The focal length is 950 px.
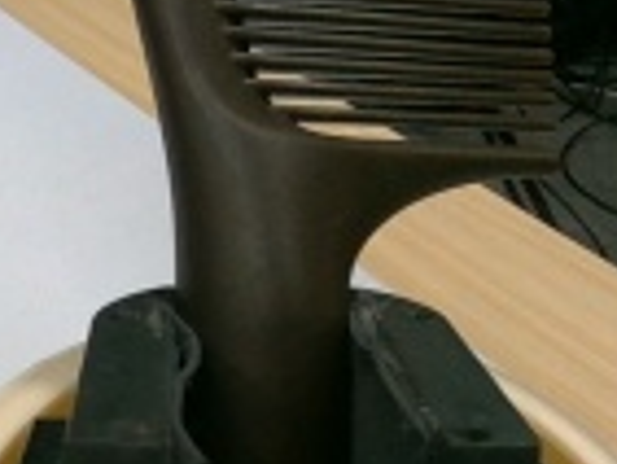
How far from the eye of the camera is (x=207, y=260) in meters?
0.095

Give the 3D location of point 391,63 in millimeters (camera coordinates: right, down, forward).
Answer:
(8, -17, 102)

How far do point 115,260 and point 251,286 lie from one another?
0.632ft

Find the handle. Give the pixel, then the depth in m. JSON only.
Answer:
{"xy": [251, 317], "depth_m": 0.094}

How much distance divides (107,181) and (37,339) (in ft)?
0.248

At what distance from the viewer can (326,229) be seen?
95mm

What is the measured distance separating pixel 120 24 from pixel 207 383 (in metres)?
0.357

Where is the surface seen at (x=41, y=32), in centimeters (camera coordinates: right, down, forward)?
(-11.7, -8.6, 41.0)

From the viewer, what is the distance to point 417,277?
316mm

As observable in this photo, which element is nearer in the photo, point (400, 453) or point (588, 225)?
point (400, 453)

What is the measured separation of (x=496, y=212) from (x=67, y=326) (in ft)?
0.577

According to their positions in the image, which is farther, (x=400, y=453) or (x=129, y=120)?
(x=129, y=120)

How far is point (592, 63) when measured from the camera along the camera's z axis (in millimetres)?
1895

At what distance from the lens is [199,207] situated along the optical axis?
0.311ft

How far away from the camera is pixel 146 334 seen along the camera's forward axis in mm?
91

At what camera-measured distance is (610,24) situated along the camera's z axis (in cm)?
191.2

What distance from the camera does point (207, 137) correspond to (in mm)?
94
